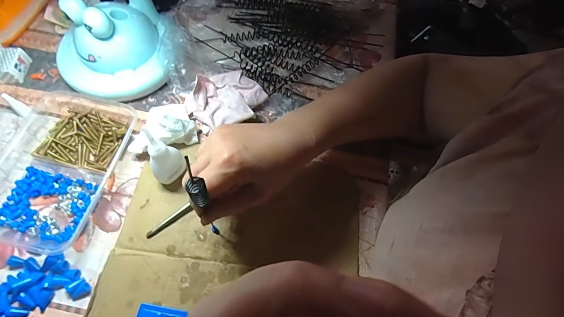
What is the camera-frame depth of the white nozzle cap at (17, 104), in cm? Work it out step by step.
Edge pixels: (1, 93), (28, 115)
Real size across the line of sight: about 4.0 cm
Size in the image = sqrt((28 - 1)^2 + (115 - 93)^2) = 35 px
Focal length: about 310 px
Depth = focal length * real size / size in the image = 310 * 4.0 / 35 = 35.4 cm
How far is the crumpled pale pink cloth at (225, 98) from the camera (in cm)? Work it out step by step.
Edge pixels: (185, 98), (267, 98)
Real size across the line of sight: about 10.0 cm
Size in the image = 267 - 185 = 82 px
Depth = focal length * real size / size in the image = 310 * 10.0 / 82 = 37.8 cm
